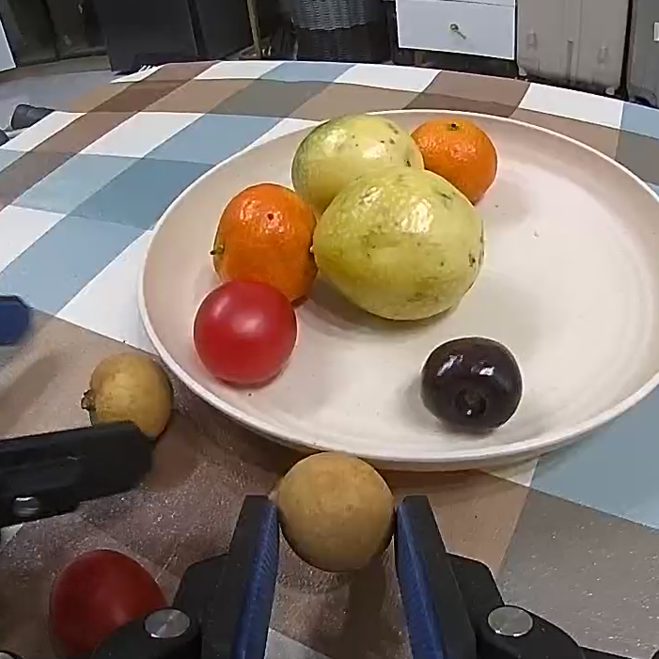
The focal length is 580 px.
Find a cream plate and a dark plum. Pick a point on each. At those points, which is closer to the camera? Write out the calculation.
Cream plate: at (589, 251), depth ≈ 22.7 cm
Dark plum: at (472, 383), depth ≈ 16.2 cm
Depths: 16.2 < 22.7
Closer to the camera: dark plum
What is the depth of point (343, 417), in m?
0.185
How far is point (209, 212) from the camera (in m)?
0.252
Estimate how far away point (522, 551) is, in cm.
15.1
